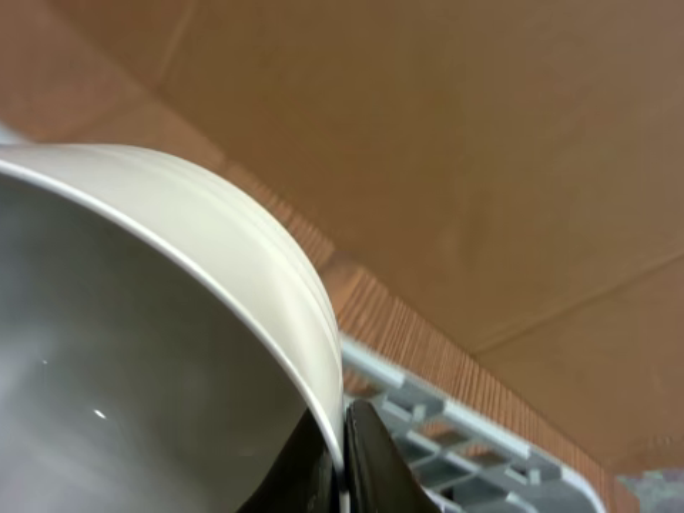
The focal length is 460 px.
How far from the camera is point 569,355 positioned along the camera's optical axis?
0.404 meters

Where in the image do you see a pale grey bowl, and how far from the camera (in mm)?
(73, 328), 124 mm

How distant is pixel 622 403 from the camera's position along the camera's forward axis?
0.418 m

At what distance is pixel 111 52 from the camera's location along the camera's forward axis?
0.373 m

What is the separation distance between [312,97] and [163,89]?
133mm

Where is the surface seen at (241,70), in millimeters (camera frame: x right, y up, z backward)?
(-76, 140, -345)

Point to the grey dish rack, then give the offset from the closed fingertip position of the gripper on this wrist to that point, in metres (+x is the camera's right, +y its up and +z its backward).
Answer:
(459,426), offset (0.064, -0.057, -0.155)

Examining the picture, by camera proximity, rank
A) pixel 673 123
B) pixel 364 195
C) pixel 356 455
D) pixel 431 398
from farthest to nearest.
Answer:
1. pixel 364 195
2. pixel 673 123
3. pixel 431 398
4. pixel 356 455

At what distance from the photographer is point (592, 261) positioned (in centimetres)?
34.4

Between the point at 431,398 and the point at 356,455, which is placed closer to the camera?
the point at 356,455

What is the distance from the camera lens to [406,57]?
30.0 cm

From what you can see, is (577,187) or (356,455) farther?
(577,187)

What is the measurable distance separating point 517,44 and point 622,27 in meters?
0.054

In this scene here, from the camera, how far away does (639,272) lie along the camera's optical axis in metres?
0.338

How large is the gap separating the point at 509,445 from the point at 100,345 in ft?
0.722

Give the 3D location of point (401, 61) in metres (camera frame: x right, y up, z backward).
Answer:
(0.039, 0.128, -0.303)

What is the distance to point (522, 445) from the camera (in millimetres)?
260

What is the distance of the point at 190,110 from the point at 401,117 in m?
0.178

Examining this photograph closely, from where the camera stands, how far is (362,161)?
35.7cm
